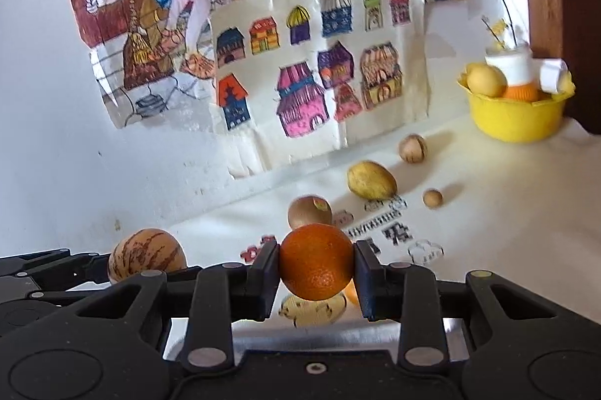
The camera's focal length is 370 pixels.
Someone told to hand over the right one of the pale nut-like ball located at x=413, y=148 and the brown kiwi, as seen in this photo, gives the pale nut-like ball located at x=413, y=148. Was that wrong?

No.

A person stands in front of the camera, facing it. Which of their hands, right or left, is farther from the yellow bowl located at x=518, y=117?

Right.

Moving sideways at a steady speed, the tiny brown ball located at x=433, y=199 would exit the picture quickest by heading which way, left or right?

Right.

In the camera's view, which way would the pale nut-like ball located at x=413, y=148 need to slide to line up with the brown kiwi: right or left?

Left.

